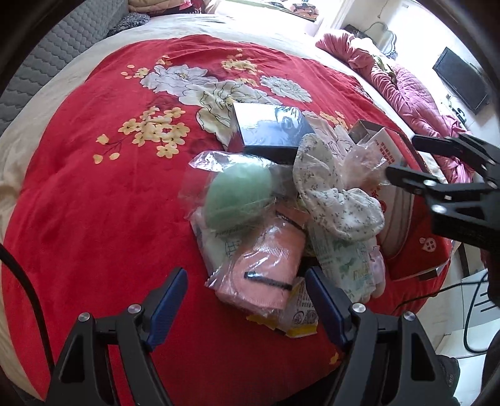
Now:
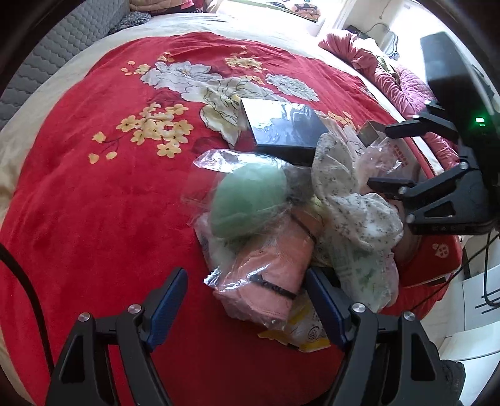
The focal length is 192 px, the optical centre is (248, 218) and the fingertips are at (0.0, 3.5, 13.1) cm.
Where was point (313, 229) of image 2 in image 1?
[302, 222]
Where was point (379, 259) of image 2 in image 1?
[360, 249]
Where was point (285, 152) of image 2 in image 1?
[270, 152]
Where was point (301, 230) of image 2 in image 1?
[289, 223]
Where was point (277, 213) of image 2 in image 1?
[263, 207]
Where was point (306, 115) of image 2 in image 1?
[293, 117]
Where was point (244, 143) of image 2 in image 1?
[235, 144]
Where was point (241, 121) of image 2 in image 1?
[233, 123]
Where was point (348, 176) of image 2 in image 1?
[328, 173]
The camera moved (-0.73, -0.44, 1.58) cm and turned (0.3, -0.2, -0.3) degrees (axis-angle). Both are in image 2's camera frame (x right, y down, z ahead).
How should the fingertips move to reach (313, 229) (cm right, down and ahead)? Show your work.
Match in image 1: (302, 222)
Lens distortion: too large to triangulate
Depth by eye ≈ 12.1 cm
Right of the camera ≈ 4.3 cm
Down from the camera ≈ 0.7 cm
Offset = (right, down, depth) - fingertips = (4.3, 0.7, 12.1) - (0.0, 3.5, 13.1) = (4.3, -2.8, -1.0) cm
Is that point where the fingertips would close? no
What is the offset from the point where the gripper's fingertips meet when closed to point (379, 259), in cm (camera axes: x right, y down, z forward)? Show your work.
Match in image 1: (360, 249)
Lens distortion: too large to triangulate
Depth by eye ≈ 11.4 cm
Right of the camera ≈ 9.5 cm
Down from the camera ≈ 3.0 cm
Offset = (right, down, depth) - fingertips = (9.5, 3.0, 11.4) - (0.0, 3.5, 13.1) = (9.5, -0.5, -1.7) cm
Is that point where the fingertips would close? no
